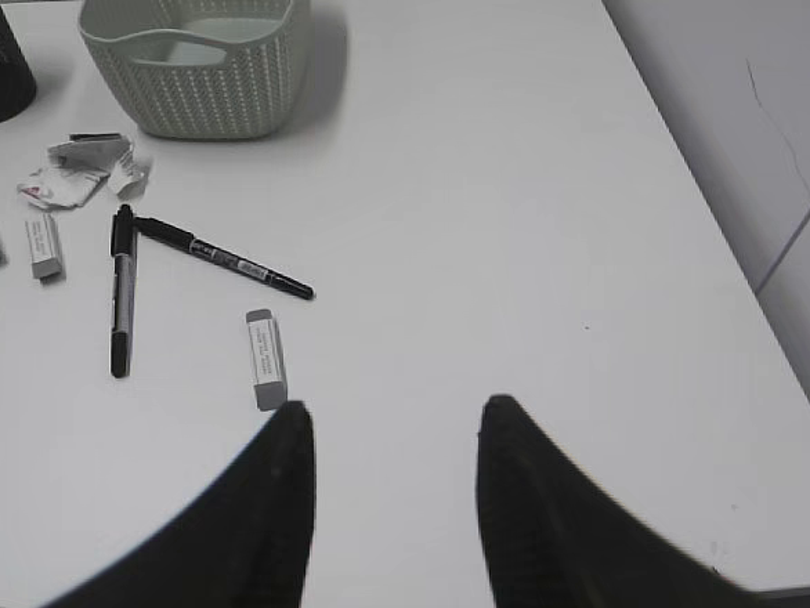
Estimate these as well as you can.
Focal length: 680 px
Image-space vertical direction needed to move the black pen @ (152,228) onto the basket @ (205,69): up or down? up
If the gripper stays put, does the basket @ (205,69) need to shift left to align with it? no
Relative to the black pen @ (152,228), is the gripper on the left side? no
